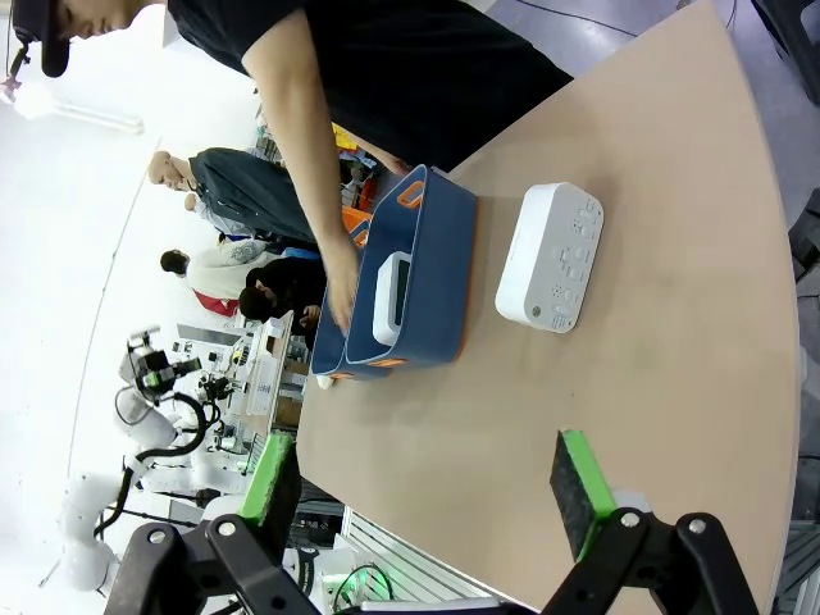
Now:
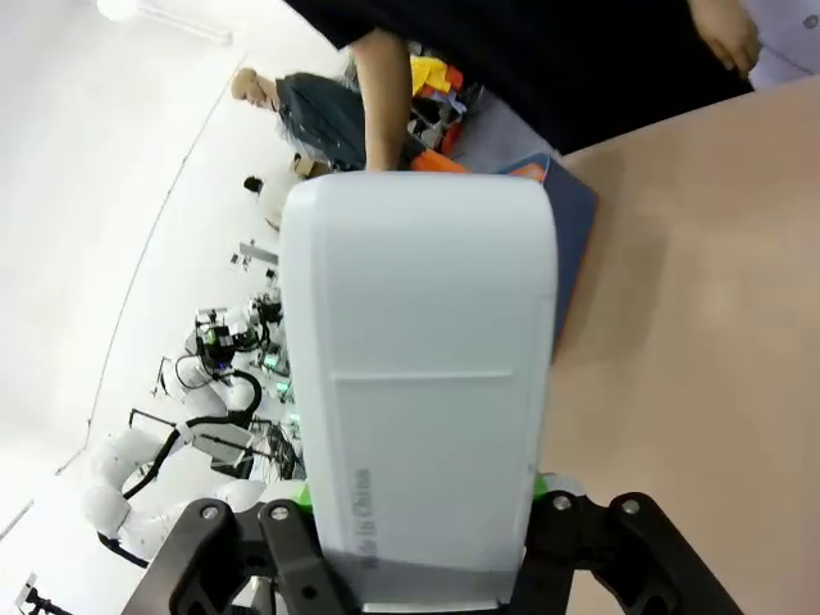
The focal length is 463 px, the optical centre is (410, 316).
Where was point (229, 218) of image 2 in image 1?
[165, 305]
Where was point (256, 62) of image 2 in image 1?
[169, 146]
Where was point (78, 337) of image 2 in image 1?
[36, 442]
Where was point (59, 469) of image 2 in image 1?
[42, 581]
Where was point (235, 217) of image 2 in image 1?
[169, 303]
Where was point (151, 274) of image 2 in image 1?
[97, 371]
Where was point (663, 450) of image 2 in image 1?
[566, 386]
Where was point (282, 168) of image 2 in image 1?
[207, 248]
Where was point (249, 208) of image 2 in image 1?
[180, 290]
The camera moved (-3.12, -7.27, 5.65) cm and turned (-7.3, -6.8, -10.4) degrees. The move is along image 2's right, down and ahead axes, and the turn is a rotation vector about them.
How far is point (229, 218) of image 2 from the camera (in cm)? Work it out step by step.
Match in image 1: (165, 305)
Lens distortion: too large to triangulate
Depth by eye ≈ 405.5 cm
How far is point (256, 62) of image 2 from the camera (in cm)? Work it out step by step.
Match in image 1: (169, 146)
Lens distortion: too large to triangulate
Depth by eye ≈ 408.1 cm
